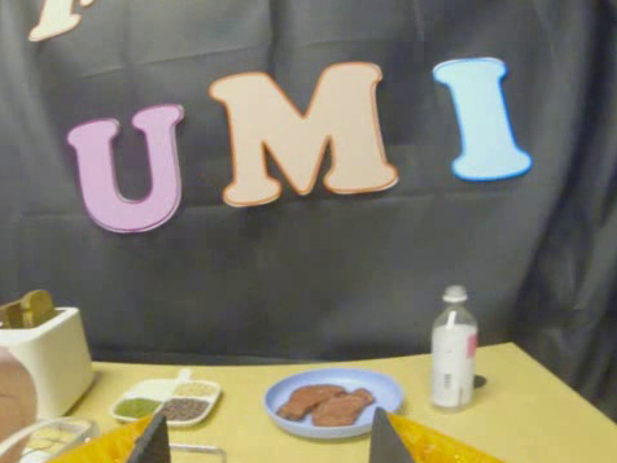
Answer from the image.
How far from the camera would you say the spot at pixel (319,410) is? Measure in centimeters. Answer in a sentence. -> Its depth is about 52.3 cm.
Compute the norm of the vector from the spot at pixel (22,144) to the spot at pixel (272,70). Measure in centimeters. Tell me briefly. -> 69.7 cm or so.
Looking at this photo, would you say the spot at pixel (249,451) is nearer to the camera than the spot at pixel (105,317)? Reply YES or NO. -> YES
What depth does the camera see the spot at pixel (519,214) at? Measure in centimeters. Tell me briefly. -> 79.6 cm from the camera.
